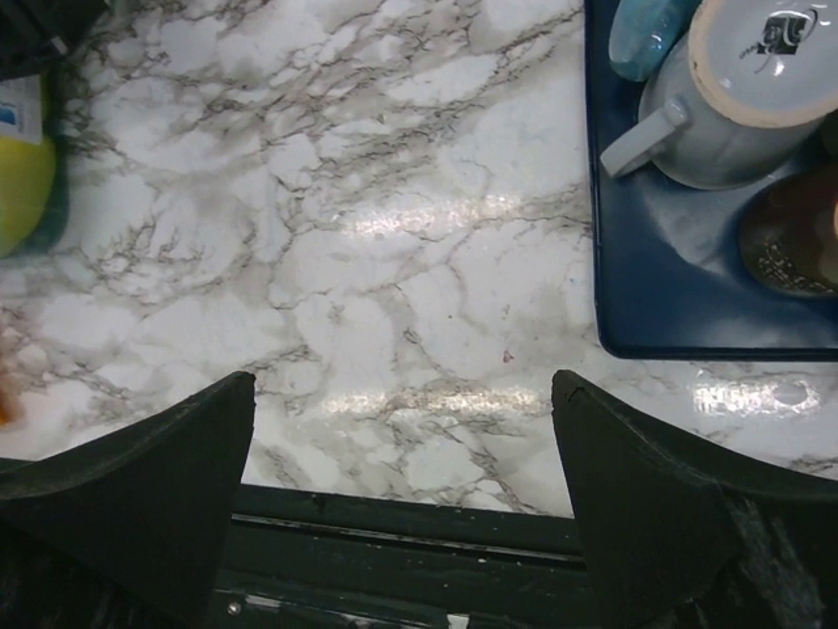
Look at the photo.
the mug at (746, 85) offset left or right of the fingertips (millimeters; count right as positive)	+134
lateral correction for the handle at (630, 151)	right
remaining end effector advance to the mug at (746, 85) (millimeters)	115
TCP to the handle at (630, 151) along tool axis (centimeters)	14.5
